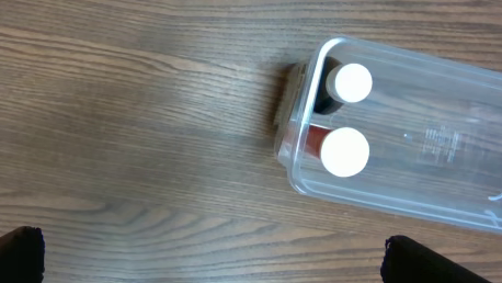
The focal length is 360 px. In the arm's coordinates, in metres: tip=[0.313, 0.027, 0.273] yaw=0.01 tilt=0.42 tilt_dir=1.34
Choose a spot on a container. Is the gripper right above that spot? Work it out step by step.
Container: at (457, 122)
Where the gripper would land: (182, 141)
Error right in the image ≈ 0.312 m
Error up in the image ≈ 0.022 m
Image right, in the arm's axes = (cos(yaw), sin(yaw)) = (cos(0.01), sin(0.01)) = (1.000, 0.010)
Image up, in the arm's axes = (-sin(yaw), cos(yaw)) = (-0.010, 1.000)
Move = error right * image right + error up * image up = 0.312 * (1.000, 0.010) + 0.022 * (-0.010, 1.000) = (0.312, 0.025) m
Target = tip + move = (0.313, 0.027) + (0.312, 0.025) = (0.625, 0.052) m
Length of the move = sqrt(0.312^2 + 0.025^2) = 0.313 m
Lined up (within 0.02 m)? 0.313 >= 0.02, so no
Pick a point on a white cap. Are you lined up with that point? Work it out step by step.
White cap: at (345, 144)
Where the gripper would land: (182, 141)
Error right in the image ≈ 0.108 m
Error up in the image ≈ 0.012 m
Image right, in the arm's axes = (cos(yaw), sin(yaw)) = (cos(0.01), sin(0.01)) = (1.000, 0.010)
Image up, in the arm's axes = (-sin(yaw), cos(yaw)) = (-0.010, 1.000)
Move = error right * image right + error up * image up = 0.108 * (1.000, 0.010) + 0.012 * (-0.010, 1.000) = (0.108, 0.013) m
Target = tip + move = (0.313, 0.027) + (0.108, 0.013) = (0.421, 0.040) m
Length of the move = sqrt(0.108^2 + 0.013^2) = 0.109 m
Lined up (within 0.02 m)? 0.109 >= 0.02, so no
